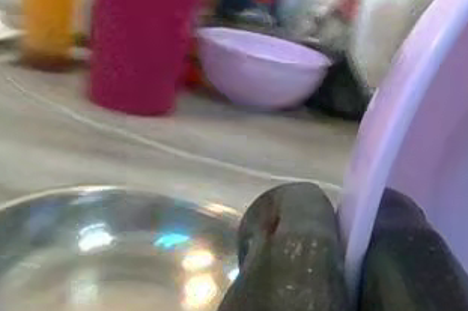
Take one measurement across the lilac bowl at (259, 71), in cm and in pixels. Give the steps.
Real span ≈ 13.0 cm
Edge pixels: (201, 60), (319, 83)
Span in the image = √((319 - 201)² + (83 - 60)²) = 120 px
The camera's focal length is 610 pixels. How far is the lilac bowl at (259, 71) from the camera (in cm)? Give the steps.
Distance = focal length × real span / span in the image = 610 × 13.0 / 120 = 66.1 cm
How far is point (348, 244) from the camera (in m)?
0.074
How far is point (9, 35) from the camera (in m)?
0.677
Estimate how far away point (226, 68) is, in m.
0.632
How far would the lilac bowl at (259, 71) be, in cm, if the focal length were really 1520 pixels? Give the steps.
Distance = focal length × real span / span in the image = 1520 × 13.0 / 120 = 164.7 cm
